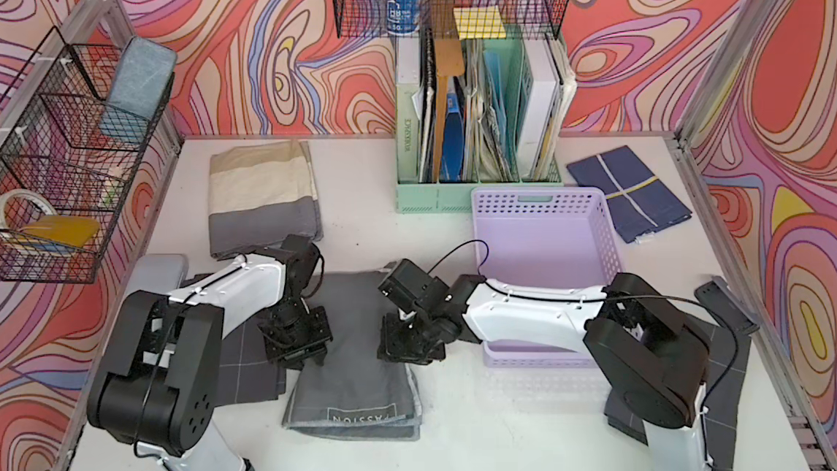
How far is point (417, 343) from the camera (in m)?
0.782
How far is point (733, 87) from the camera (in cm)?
110.1
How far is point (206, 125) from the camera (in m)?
1.240
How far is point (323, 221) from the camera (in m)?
1.079
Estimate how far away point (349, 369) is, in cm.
88.2
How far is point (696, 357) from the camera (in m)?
0.520
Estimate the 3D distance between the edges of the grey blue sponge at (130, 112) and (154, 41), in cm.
11.5
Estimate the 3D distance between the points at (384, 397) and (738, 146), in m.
0.850
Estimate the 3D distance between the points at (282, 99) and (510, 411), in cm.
78.1
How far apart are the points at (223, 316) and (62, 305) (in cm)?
54.5
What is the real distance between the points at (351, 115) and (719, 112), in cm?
80.1
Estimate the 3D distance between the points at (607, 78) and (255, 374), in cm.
91.8
